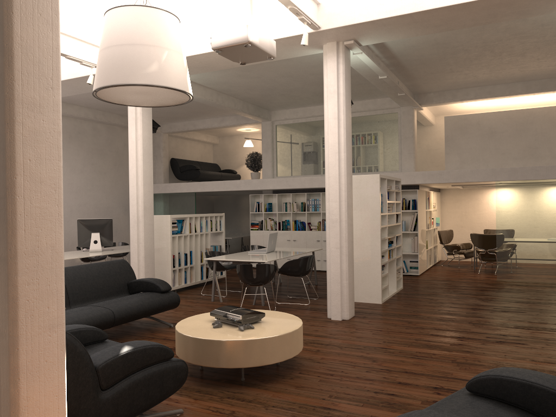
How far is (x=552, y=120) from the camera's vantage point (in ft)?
43.2

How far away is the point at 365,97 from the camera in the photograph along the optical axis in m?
14.6

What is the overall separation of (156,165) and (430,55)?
1161 cm

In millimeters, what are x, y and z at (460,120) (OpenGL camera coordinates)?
(5401, 2608, -14233)

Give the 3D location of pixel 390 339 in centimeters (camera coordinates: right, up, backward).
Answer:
(173, -200, -737)

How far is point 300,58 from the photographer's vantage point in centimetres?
1067

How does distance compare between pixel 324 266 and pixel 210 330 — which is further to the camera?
pixel 324 266

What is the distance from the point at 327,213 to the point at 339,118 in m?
1.73

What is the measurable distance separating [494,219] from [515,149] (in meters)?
4.04

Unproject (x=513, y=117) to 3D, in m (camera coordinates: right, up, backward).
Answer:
(6.65, 2.59, -13.61)

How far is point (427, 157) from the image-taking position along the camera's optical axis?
17953mm

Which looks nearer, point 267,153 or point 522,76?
point 522,76

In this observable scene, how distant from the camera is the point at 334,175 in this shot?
8.65 metres

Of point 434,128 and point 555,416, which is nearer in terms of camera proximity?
point 555,416

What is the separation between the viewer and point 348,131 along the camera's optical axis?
877 cm

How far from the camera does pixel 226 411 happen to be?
4.83 metres

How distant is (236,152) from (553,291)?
46.3 ft

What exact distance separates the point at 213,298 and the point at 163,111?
7.97 meters

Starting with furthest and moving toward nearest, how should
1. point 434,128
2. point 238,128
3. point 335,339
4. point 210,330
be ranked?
point 238,128, point 434,128, point 335,339, point 210,330

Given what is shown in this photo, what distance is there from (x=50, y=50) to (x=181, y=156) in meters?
17.2

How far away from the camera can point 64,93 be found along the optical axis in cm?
1211

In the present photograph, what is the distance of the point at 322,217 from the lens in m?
15.2

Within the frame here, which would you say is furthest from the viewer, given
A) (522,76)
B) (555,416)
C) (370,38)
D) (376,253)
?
(522,76)
